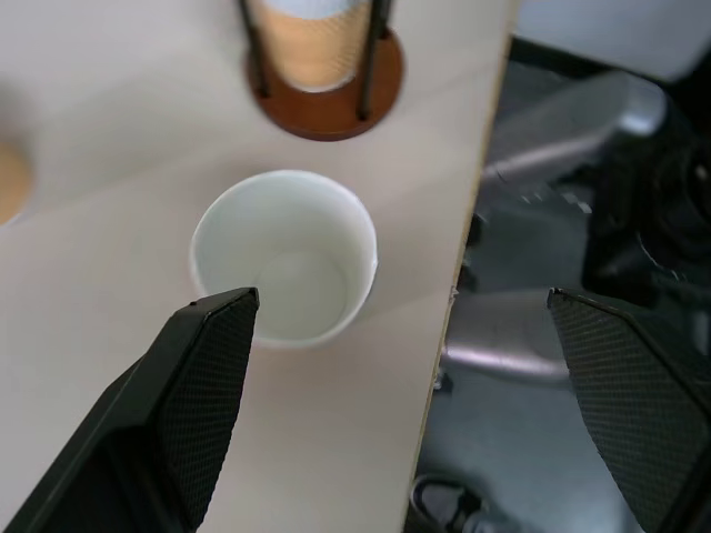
Operator: How far does the surface at x=401, y=502 lie from the point of view of this shot?
Robot: 24.7 centimetres from the camera.
Operator: what depth is the surface at x=607, y=416 at
Robot: Depth: 8.2 centimetres.
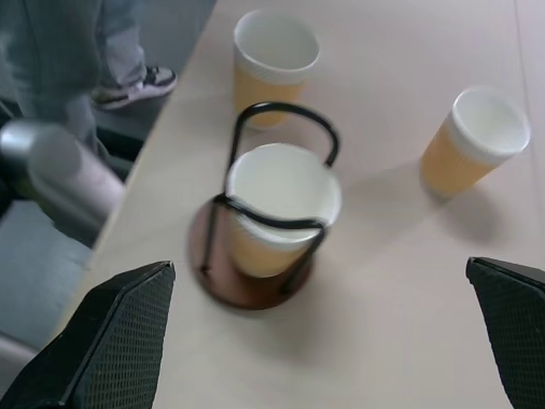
Operator: How far does the surface at x=96, y=363 lie from the point of view of this shot?
Robot: 6.3 centimetres from the camera.
Operator: what depth is the surface at x=201, y=332 at
Robot: Depth: 30.9 centimetres.
